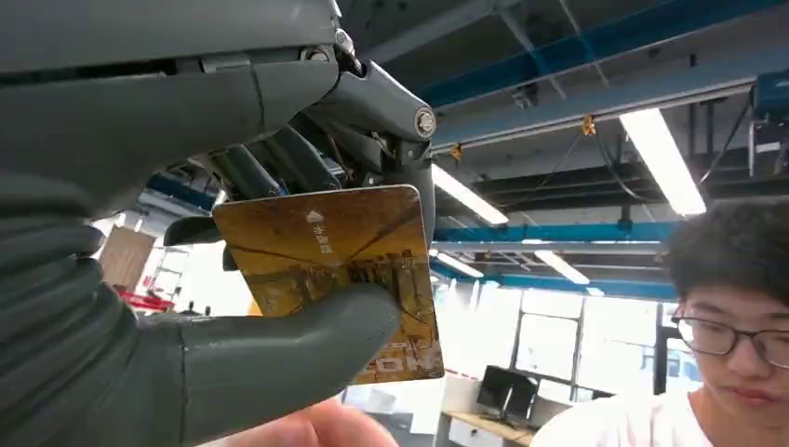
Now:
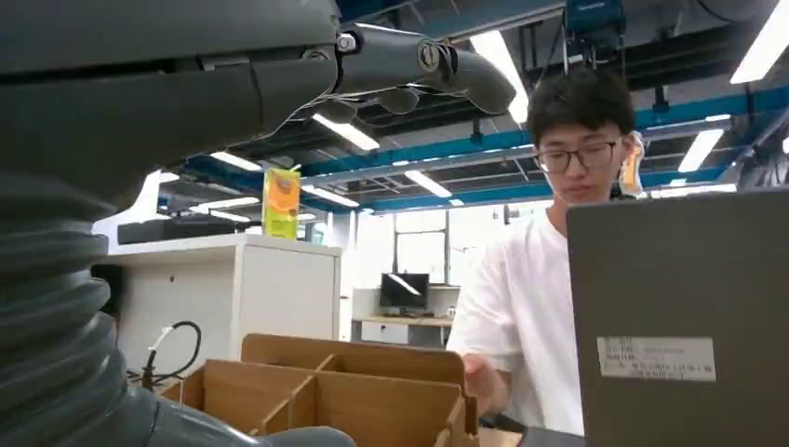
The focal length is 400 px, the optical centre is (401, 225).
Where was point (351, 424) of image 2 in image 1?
out of view
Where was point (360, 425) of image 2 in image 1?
out of view
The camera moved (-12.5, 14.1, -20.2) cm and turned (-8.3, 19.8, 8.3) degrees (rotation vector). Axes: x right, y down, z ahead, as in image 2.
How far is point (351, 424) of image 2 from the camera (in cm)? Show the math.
In image 1: out of view, so can't triangulate
Depth: about 25.8 cm
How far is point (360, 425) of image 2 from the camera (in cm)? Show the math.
In image 1: out of view, so can't triangulate
Depth: about 25.6 cm
